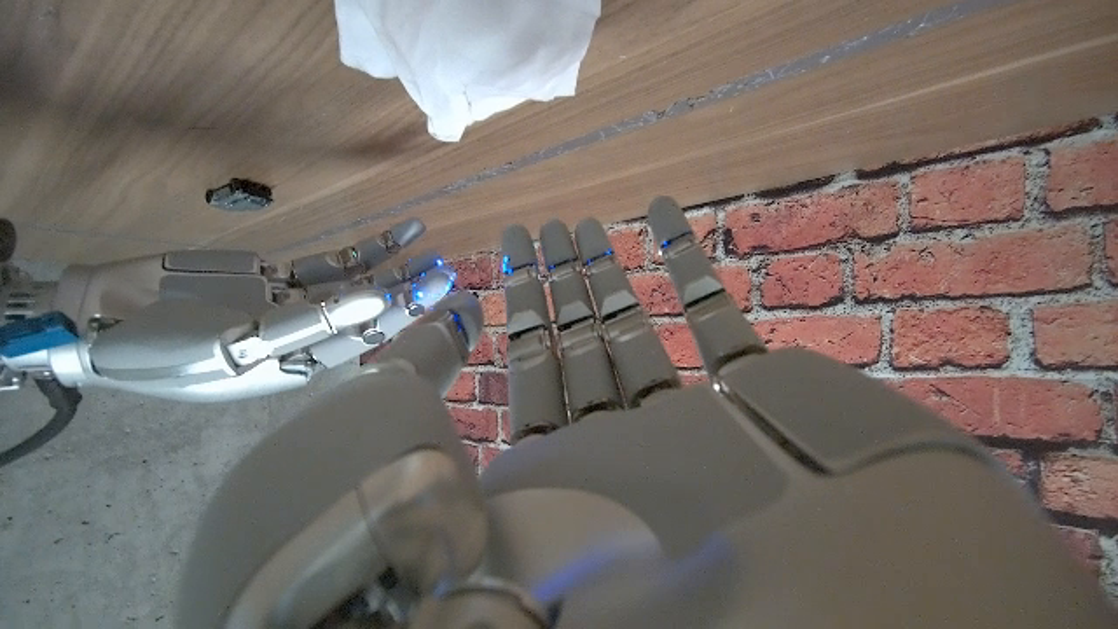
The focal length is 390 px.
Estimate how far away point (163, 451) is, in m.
0.729
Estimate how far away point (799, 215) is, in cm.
47.5
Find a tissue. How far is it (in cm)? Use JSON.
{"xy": [467, 56], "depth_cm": 20.8}
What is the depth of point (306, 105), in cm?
24.6
